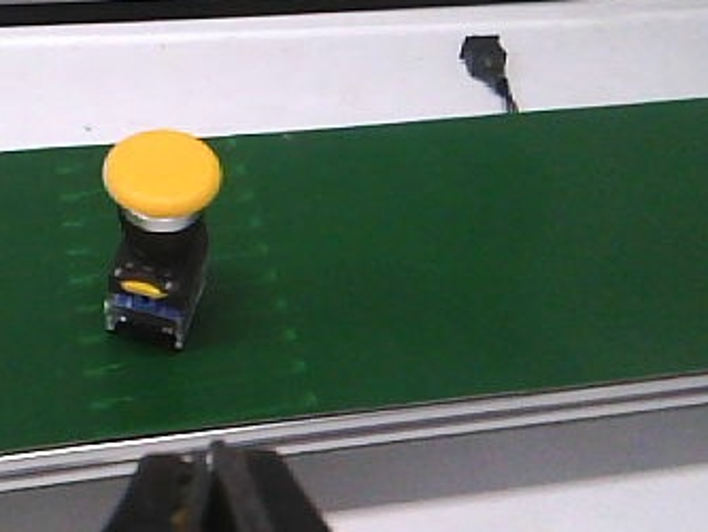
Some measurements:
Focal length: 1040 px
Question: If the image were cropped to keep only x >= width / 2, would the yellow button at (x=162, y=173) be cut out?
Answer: Yes

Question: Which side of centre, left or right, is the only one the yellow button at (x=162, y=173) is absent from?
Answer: Right

